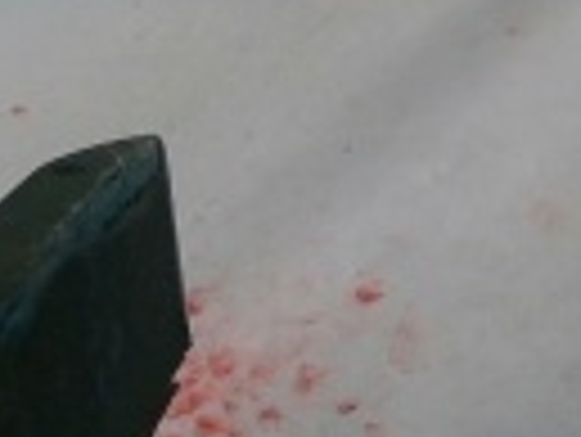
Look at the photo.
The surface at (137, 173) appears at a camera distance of 10.7 cm.
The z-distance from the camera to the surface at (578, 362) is 14.7 cm.
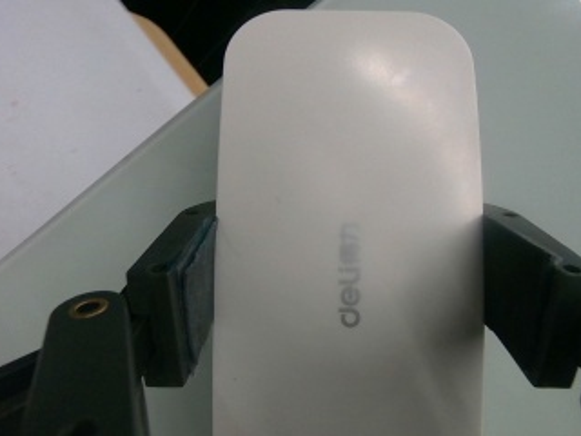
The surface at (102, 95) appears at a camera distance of 30.8 cm.
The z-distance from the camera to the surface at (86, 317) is 6.6 cm.
